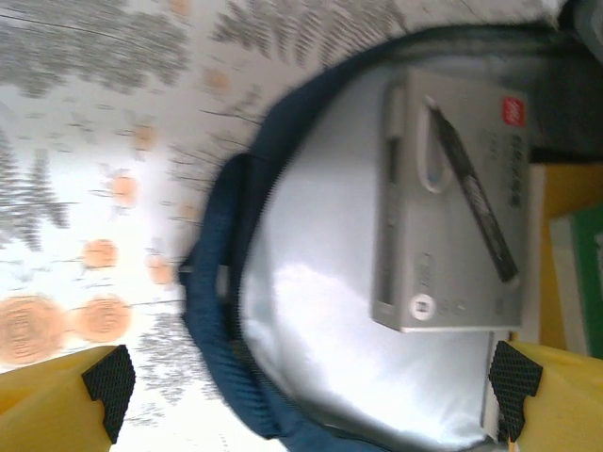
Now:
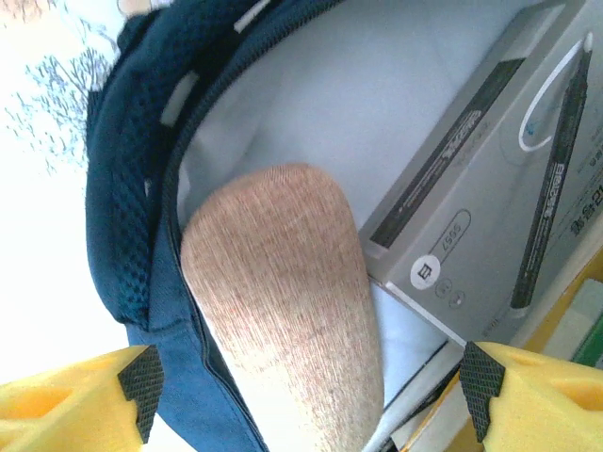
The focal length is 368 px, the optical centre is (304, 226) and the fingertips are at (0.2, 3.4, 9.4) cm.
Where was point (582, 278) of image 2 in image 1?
[546, 223]
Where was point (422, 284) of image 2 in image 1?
[427, 315]
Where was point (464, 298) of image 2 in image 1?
[463, 303]
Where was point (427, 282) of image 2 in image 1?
[429, 311]
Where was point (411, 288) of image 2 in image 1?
[421, 322]
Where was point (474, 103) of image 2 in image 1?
[389, 176]
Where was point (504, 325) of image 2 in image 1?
[509, 297]
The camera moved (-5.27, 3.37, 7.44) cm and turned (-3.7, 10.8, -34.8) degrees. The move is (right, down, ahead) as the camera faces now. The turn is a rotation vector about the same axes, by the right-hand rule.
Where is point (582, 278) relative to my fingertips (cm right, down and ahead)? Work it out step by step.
Same point in image 1: (546, 223)
Lens distortion: small
With the camera's turn undone = (546, 223) rotated by (3.7, -10.8, 34.8) degrees = (429, 308)
Disparity in x = 429 - 582 = -153 px
Pixels from centre = 429 - 304 = 125 px
Depth = (focal length * move right - pixels from centre * move ahead) / disparity = (368 * (-5.27) - 125 * 7.44) / (-153) = (-1939.36 - 930) / (-153) = -2869.36 / (-153) = 18.8 cm
Right of the camera ~ 14.4 cm
Down from the camera ~ 2.7 cm
From the fingertips = (right, down, depth) - fingertips = (14.4, 2.7, 18.8) - (0.2, 3.4, 9.4) = (14.2, -0.7, 9.4) cm
Between the fingers? no
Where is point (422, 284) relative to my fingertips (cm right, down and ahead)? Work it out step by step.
Same point in image 1: (427, 315)
Lens distortion: small
With the camera's turn undone = (427, 315) rotated by (3.7, -10.8, 34.8) degrees = (295, 321)
Disparity in x = 295 - 422 = -127 px
Pixels from centre = 295 - 304 = -9 px
Depth = (focal length * move right - pixels from centre * move ahead) / disparity = (368 * (-5.27) - (-9) * 7.44) / (-127) = (-1939.36 - (-66.96)) / (-127) = -1872.4 / (-127) = 14.7 cm
Right of the camera = (x - centre x) * depth / focal length = (422 - 304) * 14.7 / 368 = 4.7 cm
Down from the camera = (y - centre y) * depth / focal length = (284 - 226) * 14.7 / 368 = 2.3 cm
From the fingertips = (right, down, depth) - fingertips = (4.7, 2.3, 14.7) - (0.2, 3.4, 9.4) = (4.5, -1.1, 5.3) cm
Between the fingers? no
